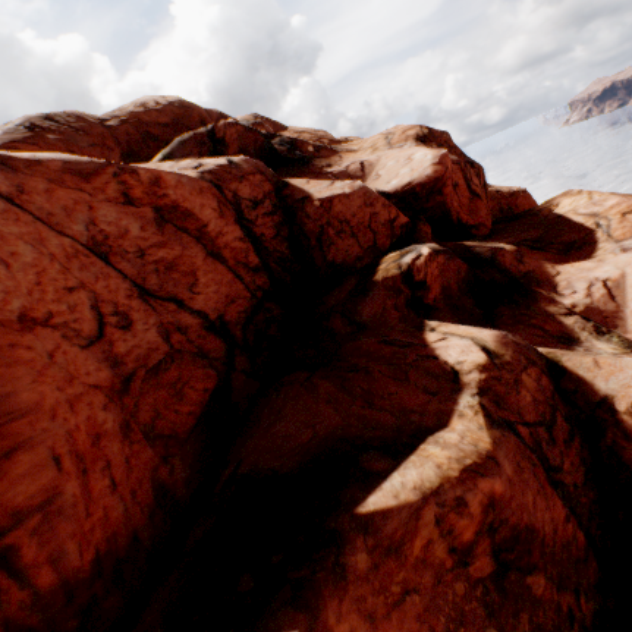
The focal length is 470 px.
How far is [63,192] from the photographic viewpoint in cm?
1646

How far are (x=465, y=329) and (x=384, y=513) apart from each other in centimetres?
873

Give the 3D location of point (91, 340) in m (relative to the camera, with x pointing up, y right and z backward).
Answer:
(-0.66, -6.10, -13.97)

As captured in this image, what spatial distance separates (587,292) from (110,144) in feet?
89.2

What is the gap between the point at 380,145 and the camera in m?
31.6

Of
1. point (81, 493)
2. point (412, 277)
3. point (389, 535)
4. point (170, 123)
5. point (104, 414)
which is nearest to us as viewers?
point (389, 535)

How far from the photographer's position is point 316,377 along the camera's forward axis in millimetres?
15108

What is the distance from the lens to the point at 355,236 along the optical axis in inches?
863

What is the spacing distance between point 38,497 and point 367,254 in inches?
611

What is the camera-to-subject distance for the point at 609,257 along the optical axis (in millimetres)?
20408

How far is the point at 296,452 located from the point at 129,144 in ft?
81.5

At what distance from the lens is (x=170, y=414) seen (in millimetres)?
14295

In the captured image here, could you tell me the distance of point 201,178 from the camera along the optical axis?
20979 millimetres

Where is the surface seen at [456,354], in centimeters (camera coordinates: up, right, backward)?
(-120, 454, -1454)

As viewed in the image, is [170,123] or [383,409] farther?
[170,123]

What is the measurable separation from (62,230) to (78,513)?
8725mm

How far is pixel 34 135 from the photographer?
26046 mm

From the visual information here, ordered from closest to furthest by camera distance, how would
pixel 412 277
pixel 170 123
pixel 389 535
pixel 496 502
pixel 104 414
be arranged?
pixel 389 535
pixel 496 502
pixel 104 414
pixel 412 277
pixel 170 123

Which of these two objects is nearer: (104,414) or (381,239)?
(104,414)

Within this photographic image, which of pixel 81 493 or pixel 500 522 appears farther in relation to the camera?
pixel 81 493

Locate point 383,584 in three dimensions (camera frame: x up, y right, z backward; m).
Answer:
(-4.56, 1.19, -8.04)

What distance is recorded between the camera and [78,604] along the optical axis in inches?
370

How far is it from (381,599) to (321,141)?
1614 inches
